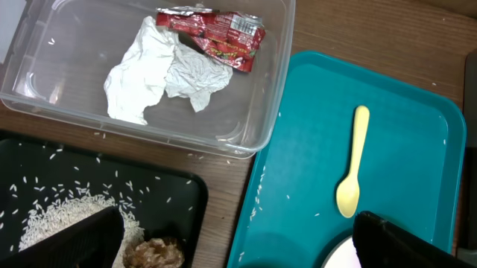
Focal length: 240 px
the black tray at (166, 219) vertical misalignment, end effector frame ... 16 cm down
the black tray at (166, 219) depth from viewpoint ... 30 cm
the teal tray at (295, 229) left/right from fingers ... 8 cm to the right
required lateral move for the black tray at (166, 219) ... left
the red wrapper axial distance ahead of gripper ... 27 cm
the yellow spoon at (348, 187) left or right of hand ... right
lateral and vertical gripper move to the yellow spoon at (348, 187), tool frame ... 15 cm to the right, then 14 cm down
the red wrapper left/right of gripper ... left
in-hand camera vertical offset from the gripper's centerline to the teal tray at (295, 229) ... 18 cm down
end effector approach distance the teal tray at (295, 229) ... 16 cm
